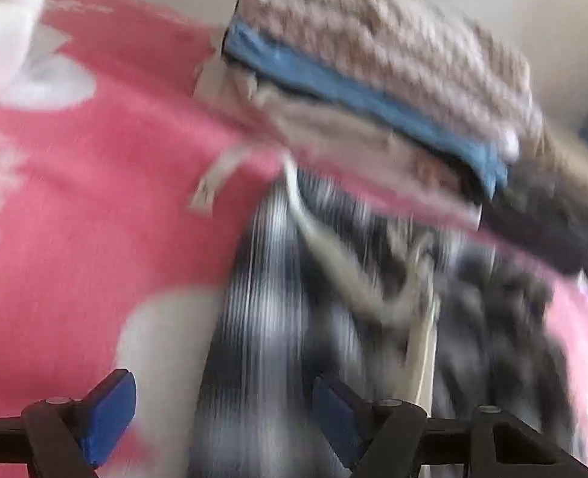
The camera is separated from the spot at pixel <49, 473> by 0.063 m.
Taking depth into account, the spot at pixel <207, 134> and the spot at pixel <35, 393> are 0.233 m apart.
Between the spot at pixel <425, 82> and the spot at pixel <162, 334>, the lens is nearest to the spot at pixel <162, 334>.
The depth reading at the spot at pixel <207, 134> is 0.325 m.
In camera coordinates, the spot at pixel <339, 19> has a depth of 0.314 m.
